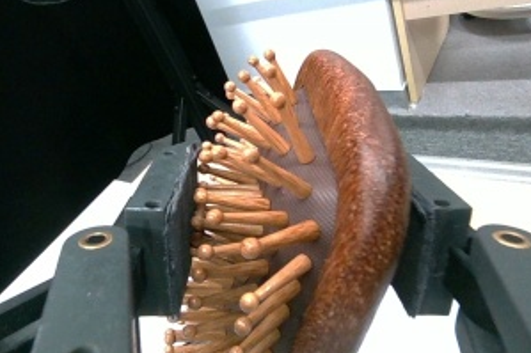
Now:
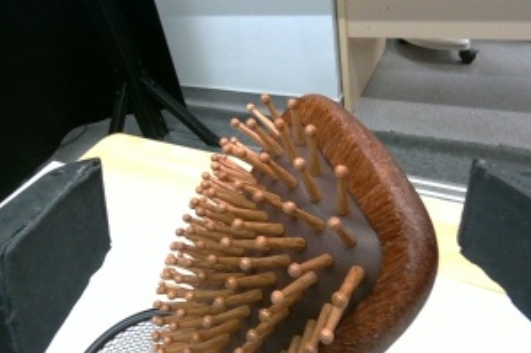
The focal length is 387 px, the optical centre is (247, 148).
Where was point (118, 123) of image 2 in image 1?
[179, 137]
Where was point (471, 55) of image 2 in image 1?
out of view
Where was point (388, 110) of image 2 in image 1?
[459, 93]
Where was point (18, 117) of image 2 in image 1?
[88, 142]
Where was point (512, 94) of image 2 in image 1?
out of view
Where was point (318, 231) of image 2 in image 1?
moved
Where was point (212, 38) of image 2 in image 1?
[262, 42]
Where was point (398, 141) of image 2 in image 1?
[475, 124]
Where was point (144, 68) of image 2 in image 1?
[199, 81]
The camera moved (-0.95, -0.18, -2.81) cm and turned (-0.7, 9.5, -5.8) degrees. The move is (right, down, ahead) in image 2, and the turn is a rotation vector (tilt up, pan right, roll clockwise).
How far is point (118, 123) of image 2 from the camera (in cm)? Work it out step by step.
Match in image 1: (179, 137)
Lens distortion: small
With the camera's turn undone = (179, 137) rotated by (0.7, -9.5, 5.8) degrees = (112, 121)
Parallax in x = 112 - 118 = -6 px, too small to triangulate
Depth by eye ≈ 147.2 cm
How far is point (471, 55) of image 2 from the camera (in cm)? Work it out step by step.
Match in image 1: out of view, so can't triangulate
Depth by eye ≈ 160.0 cm
